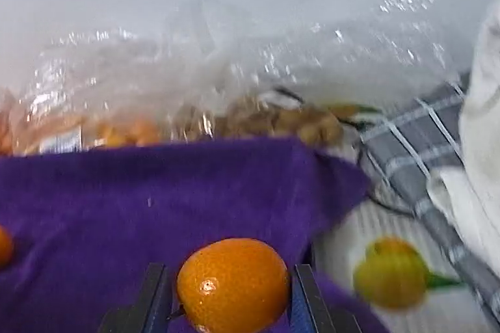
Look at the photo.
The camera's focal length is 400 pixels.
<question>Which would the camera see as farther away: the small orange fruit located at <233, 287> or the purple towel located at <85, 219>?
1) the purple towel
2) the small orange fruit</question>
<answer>1</answer>
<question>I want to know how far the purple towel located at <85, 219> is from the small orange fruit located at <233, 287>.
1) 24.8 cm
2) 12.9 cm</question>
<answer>1</answer>
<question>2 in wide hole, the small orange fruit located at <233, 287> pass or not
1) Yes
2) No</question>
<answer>1</answer>
